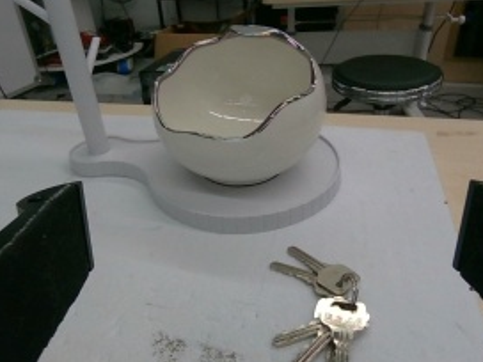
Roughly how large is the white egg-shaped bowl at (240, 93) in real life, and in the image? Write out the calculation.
True size ~ 12.6 cm
Edge pixels: (183, 164), (301, 46)
Size in the image = sqrt((301 - 183)**2 + (164 - 46)**2) = 167 px
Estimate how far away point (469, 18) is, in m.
2.129
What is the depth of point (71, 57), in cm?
32.1
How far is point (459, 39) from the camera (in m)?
2.202
